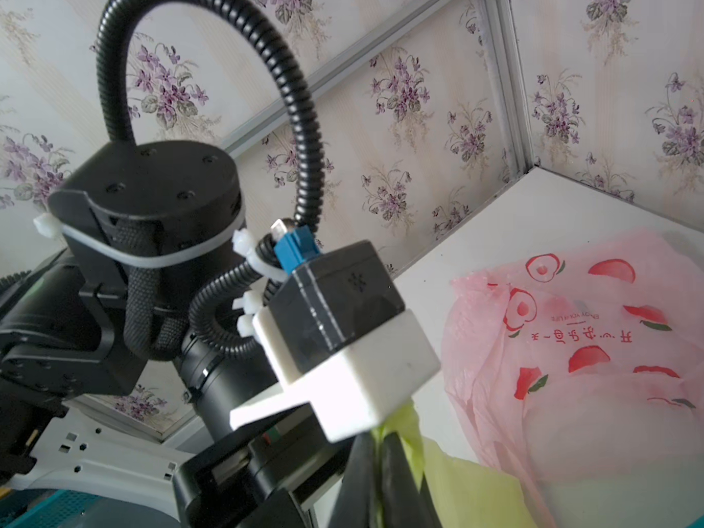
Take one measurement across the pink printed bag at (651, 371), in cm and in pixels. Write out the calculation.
Physical span ~ 27.8 cm
Opposite edges: (620, 238), (672, 455)
Span in the image = sqrt((672 - 620)**2 + (455 - 238)**2) = 223 px
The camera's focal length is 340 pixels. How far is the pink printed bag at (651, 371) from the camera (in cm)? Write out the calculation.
Distance from the camera = focal length * physical span / span in the image = 340 * 27.8 / 223 = 42.4 cm
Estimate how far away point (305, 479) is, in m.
0.132
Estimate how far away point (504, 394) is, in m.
0.494
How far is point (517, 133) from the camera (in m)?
0.765
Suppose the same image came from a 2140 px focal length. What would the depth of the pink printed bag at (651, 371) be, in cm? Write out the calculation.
Distance from the camera = focal length * physical span / span in the image = 2140 * 27.8 / 223 = 266.8 cm
